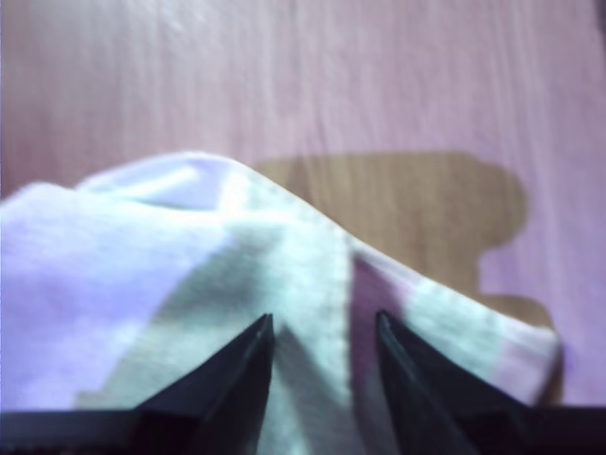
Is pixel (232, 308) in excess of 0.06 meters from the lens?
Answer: yes
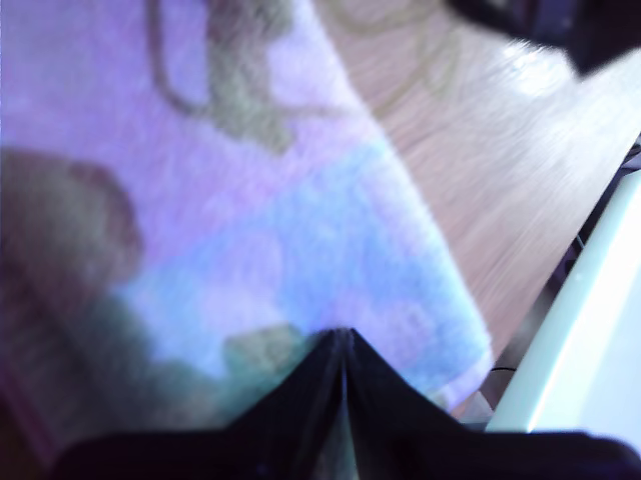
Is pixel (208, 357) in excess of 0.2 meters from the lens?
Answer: no
